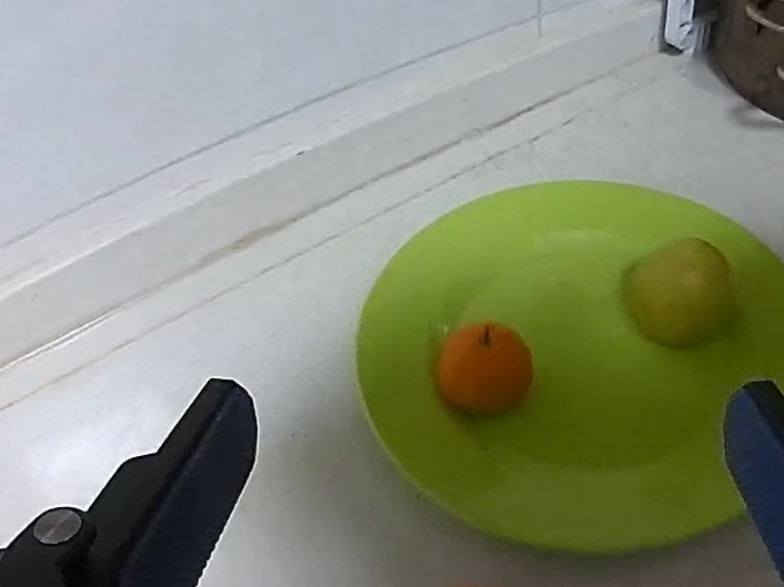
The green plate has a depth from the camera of 25.6 centimeters.
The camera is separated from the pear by 29.4 centimeters.
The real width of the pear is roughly 5.1 centimeters.
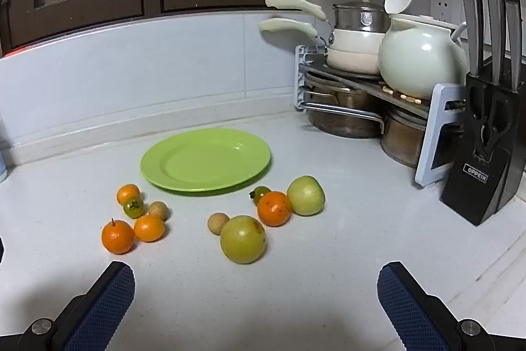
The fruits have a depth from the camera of 29.1 centimeters.
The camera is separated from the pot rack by 39.6 centimeters.
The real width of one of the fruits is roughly 4.8 centimeters.
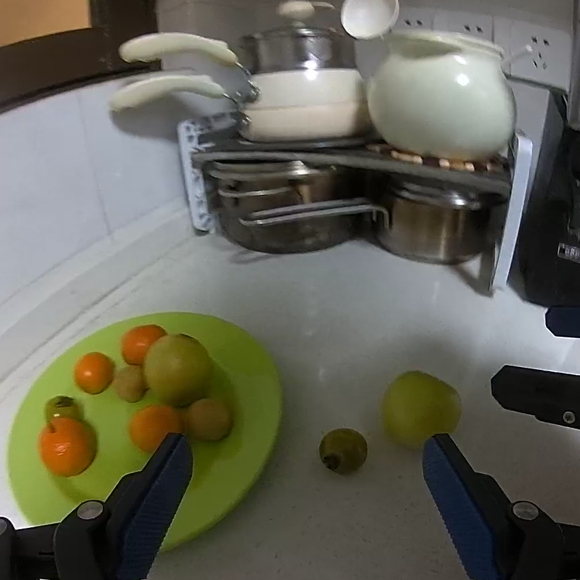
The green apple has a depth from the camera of 19.9 centimeters.
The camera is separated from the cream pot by 24.7 centimeters.
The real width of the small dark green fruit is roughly 2.9 centimeters.
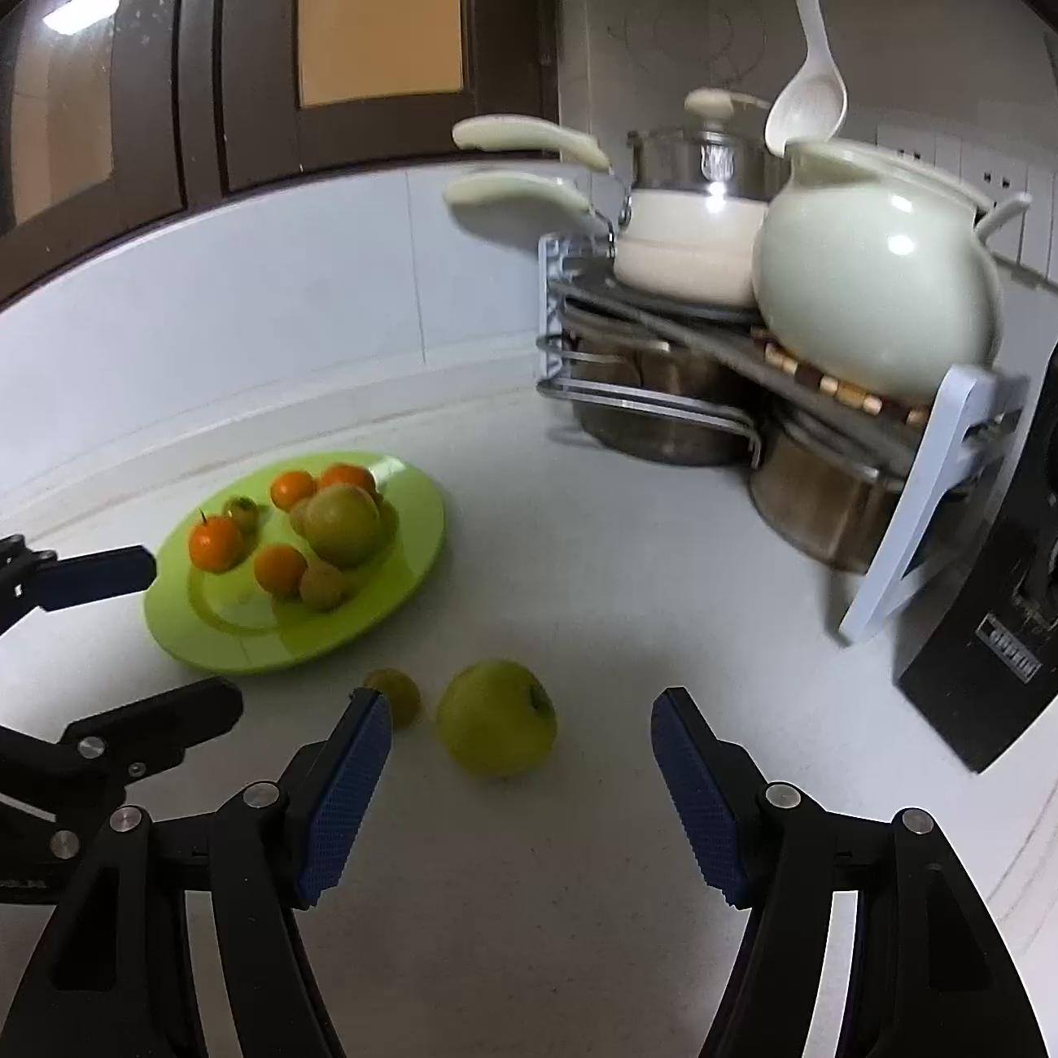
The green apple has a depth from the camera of 18.2 centimeters.
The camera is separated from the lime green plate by 31.7 centimeters.
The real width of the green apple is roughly 4.7 centimeters.
